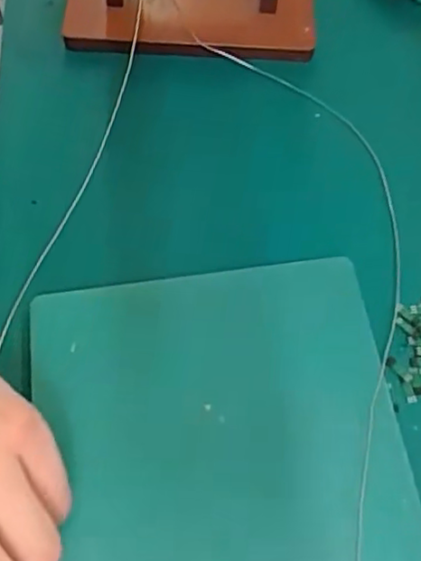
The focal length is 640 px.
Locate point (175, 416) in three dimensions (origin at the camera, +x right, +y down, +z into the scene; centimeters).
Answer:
(-1.4, 5.5, 26.4)

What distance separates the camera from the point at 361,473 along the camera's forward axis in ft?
0.832

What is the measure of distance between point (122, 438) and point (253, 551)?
6.5 cm

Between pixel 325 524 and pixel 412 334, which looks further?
pixel 412 334

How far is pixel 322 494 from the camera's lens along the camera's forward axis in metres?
0.251

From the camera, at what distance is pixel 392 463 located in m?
0.260

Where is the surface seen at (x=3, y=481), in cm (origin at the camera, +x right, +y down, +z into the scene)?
(-6.5, 6.3, 20.7)

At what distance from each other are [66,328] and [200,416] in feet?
0.224

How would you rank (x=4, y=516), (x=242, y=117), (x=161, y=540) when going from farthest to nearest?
(x=242, y=117)
(x=161, y=540)
(x=4, y=516)

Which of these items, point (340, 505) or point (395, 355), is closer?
point (340, 505)

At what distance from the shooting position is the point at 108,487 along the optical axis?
0.829ft

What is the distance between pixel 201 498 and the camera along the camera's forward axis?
252 millimetres

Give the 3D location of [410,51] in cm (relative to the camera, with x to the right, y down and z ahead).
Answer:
(12.0, -13.7, 36.9)

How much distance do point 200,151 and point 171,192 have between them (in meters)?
0.029

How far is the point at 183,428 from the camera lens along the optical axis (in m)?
0.262

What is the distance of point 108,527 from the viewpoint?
0.247 m

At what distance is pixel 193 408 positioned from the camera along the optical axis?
0.265 meters

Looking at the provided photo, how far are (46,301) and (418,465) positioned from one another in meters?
0.170

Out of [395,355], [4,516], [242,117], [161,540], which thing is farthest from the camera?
[242,117]

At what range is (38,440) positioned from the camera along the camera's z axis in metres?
0.225

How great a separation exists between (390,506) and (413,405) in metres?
0.043

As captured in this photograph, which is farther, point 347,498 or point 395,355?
point 395,355

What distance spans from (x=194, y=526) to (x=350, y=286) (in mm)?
117
